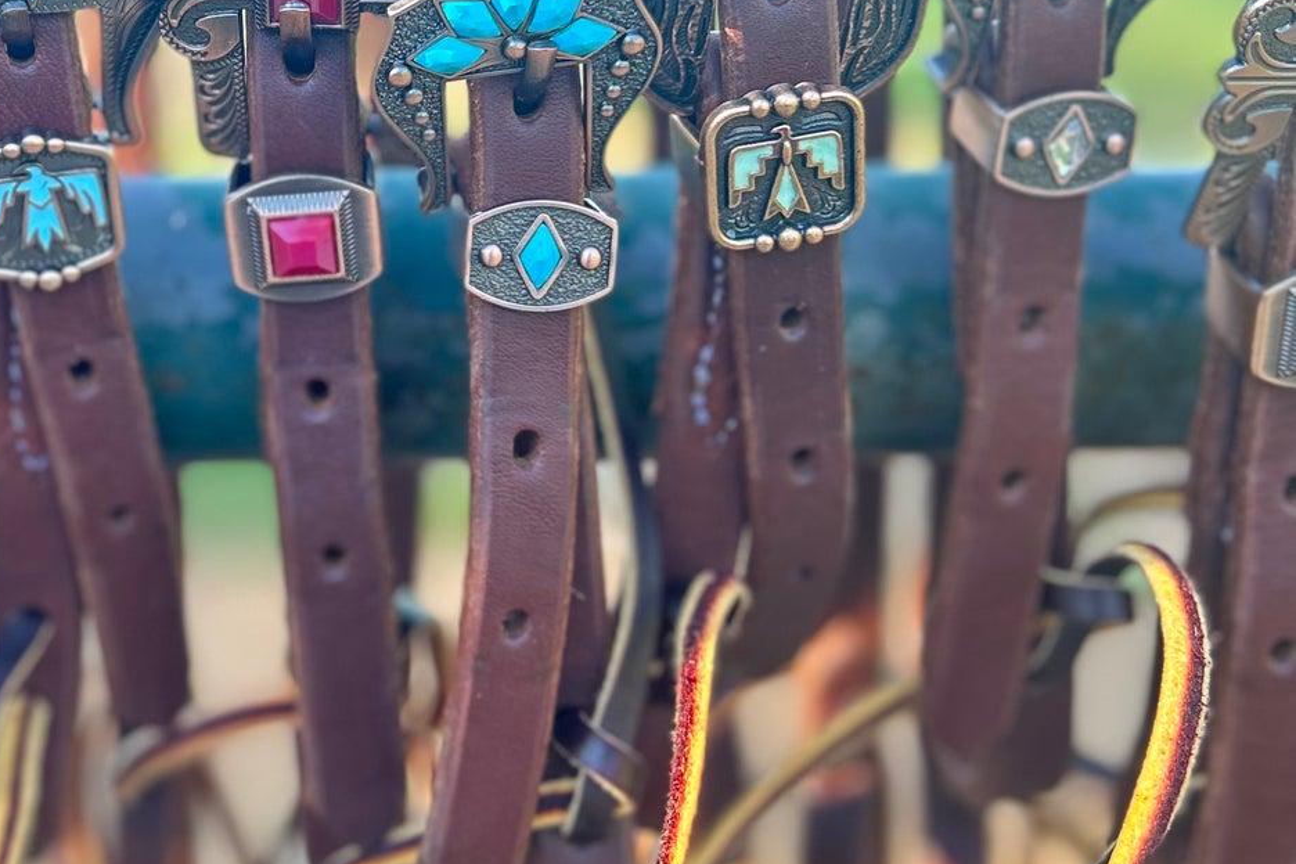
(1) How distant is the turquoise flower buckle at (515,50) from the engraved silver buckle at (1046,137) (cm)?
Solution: Approx. 7.6 cm
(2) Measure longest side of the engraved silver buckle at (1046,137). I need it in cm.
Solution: Approx. 2.5 cm
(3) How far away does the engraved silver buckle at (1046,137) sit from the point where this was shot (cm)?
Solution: Approx. 37.8 cm
